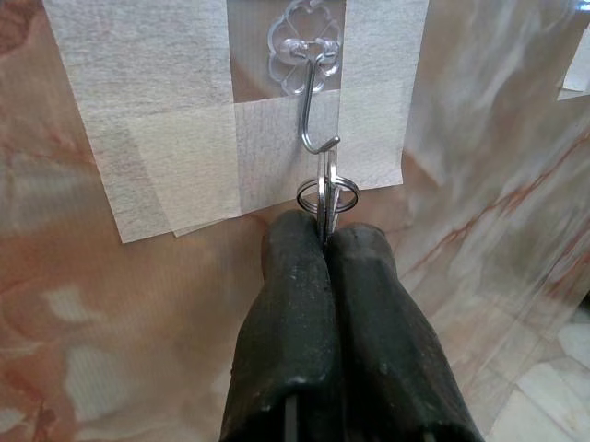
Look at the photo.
Operator: How far is pixel (479, 72) from me, looking through this camera? (in m) Number only.
Robot: 0.149
Operator: Taking 0.3m as the threshold, is pixel (482, 123) beyond it from the camera? Reply YES or NO.
Robot: NO
Operator: Could you estimate how far pixel (207, 104) is from the camera? (in m) Number only.
Robot: 0.095
Operator: Tell me how far into the scene pixel (522, 38) sits, measured from the camera. (in m) Number only.
Robot: 0.153
Operator: Does pixel (352, 259) fall at a range of less than 0.2m from the camera? Reply YES or NO.
Robot: YES
